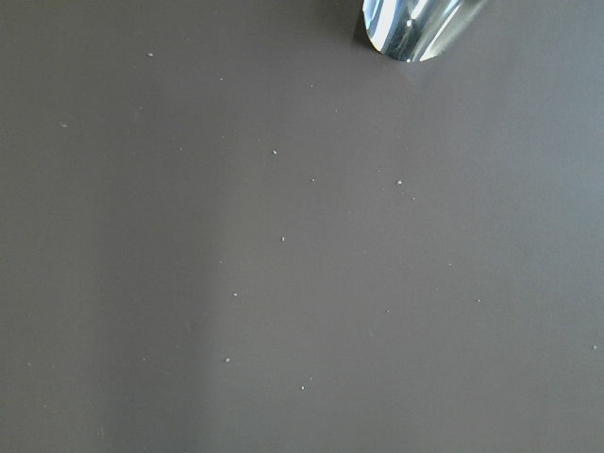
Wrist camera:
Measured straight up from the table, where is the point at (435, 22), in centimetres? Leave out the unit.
1.9
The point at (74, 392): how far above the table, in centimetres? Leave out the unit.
0.0
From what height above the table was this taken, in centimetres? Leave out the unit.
35.1
